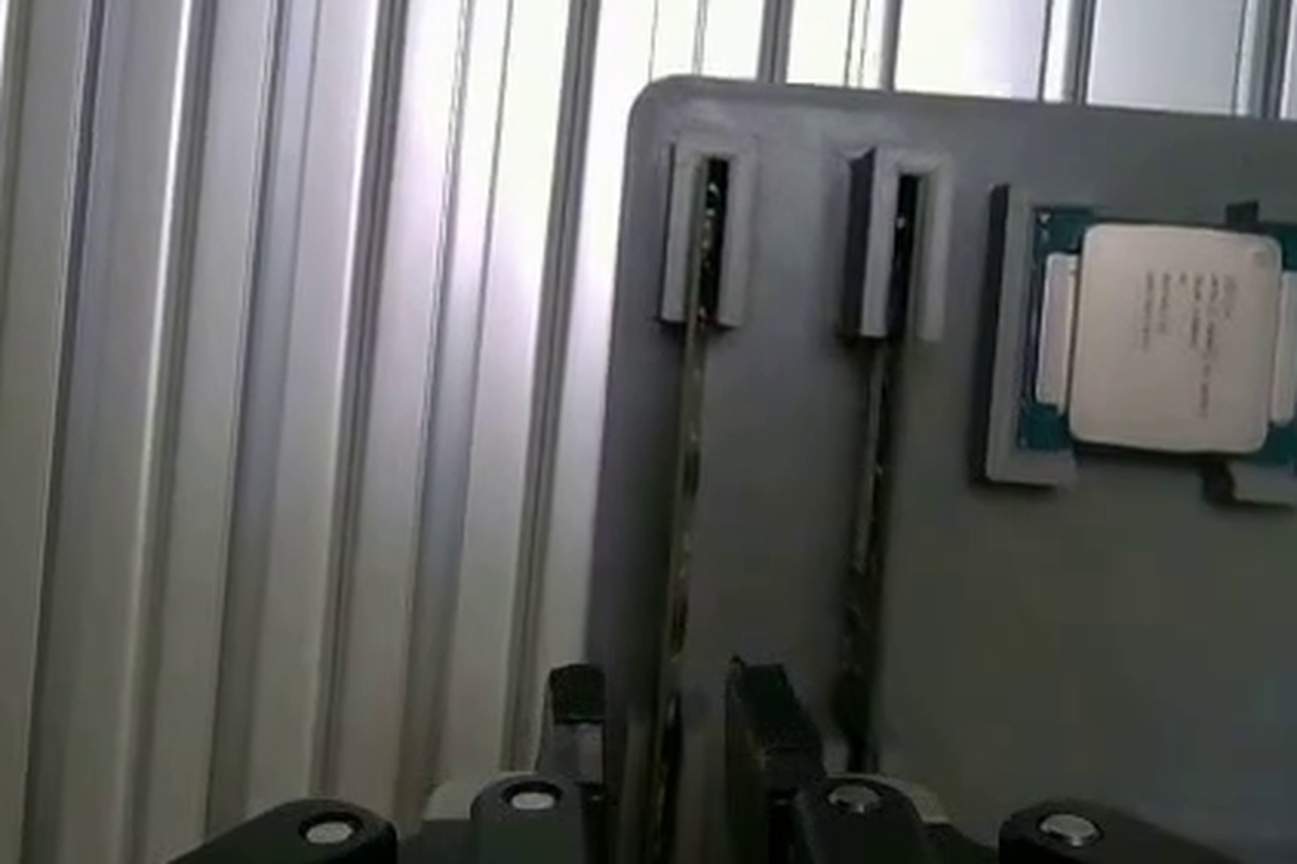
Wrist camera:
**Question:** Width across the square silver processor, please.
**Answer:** Roughly 3.8 cm

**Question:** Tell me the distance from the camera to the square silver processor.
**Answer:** Roughly 22.5 cm

